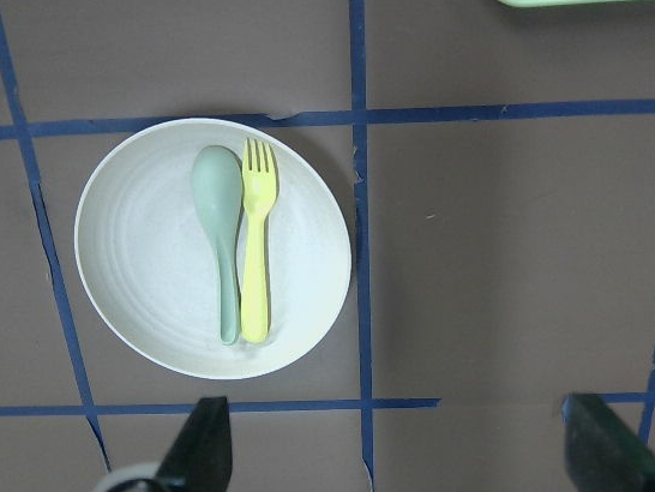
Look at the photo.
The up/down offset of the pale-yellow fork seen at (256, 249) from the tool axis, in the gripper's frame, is 0.2 cm up.
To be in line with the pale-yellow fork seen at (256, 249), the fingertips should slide 9.1 cm to the left.
